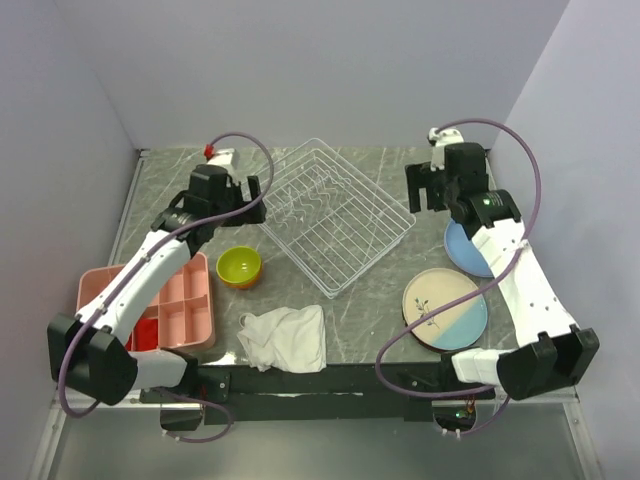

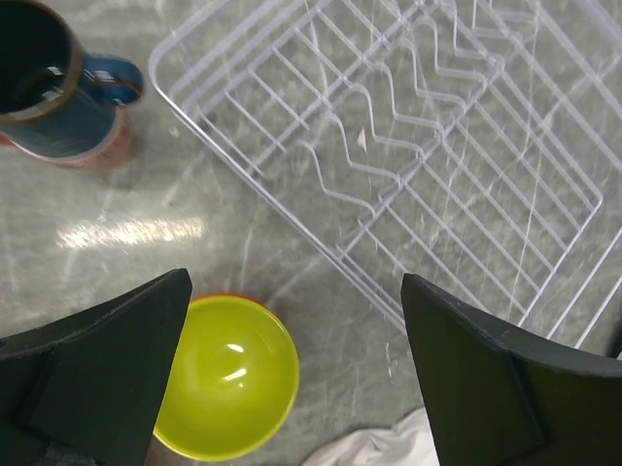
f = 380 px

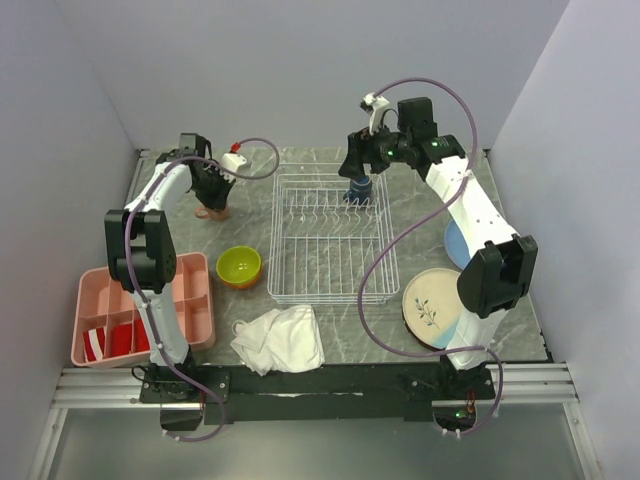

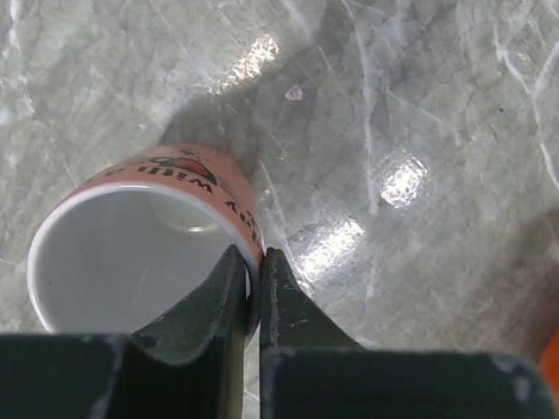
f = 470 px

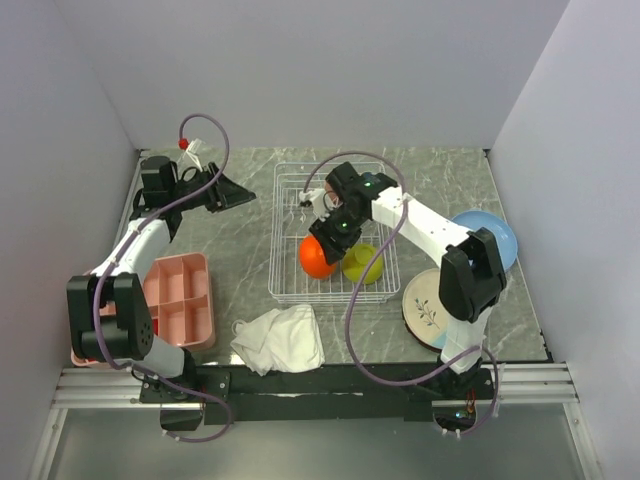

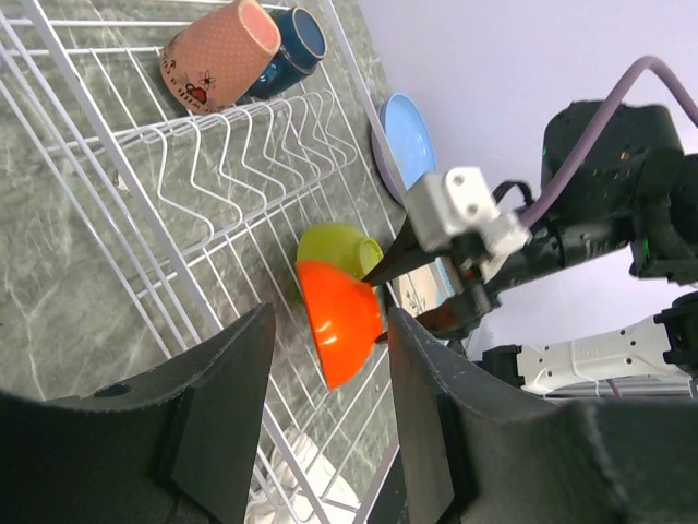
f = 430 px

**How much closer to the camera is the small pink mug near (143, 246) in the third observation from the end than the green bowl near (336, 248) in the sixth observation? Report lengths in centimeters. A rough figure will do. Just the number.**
26

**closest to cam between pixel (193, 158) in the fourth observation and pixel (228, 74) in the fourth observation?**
pixel (193, 158) in the fourth observation

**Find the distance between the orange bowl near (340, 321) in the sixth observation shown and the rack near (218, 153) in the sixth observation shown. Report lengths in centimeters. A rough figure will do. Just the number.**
22

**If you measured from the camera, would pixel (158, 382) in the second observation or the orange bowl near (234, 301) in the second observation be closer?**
pixel (158, 382) in the second observation

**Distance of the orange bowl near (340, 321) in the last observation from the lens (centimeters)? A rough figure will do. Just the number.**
32

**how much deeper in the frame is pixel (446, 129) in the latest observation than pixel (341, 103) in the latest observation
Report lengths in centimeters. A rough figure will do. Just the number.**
18

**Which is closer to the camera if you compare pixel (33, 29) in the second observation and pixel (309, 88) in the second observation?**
pixel (33, 29) in the second observation

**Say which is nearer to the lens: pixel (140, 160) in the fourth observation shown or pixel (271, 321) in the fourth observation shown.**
pixel (271, 321) in the fourth observation shown

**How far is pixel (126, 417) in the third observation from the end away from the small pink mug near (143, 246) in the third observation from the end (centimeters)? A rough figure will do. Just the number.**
15

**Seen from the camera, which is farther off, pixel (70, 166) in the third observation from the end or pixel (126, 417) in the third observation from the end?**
pixel (70, 166) in the third observation from the end

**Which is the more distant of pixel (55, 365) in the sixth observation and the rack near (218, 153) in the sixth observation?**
rack near (218, 153) in the sixth observation

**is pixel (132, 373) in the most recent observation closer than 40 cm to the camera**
yep

